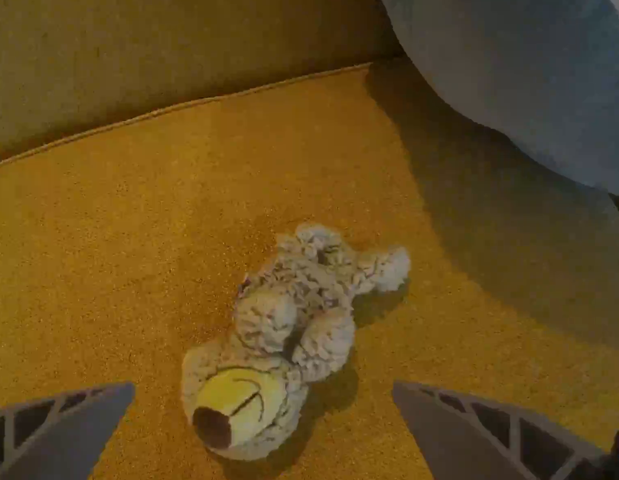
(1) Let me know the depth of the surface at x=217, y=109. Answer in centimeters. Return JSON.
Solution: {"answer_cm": 32.4}
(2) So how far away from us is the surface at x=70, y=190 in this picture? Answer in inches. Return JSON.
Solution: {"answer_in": 10.8}
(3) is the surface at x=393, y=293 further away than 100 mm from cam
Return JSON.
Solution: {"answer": true}
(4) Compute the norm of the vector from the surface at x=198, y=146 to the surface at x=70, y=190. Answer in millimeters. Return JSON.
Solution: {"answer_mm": 102}
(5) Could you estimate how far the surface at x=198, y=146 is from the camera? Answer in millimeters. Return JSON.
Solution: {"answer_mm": 295}
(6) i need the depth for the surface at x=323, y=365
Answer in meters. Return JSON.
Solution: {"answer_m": 0.176}
